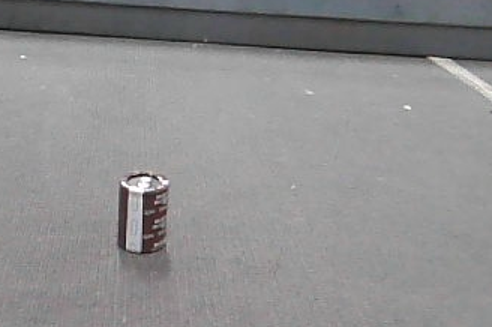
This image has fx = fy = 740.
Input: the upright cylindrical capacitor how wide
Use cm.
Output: 2.8
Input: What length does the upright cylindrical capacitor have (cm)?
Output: 4.7
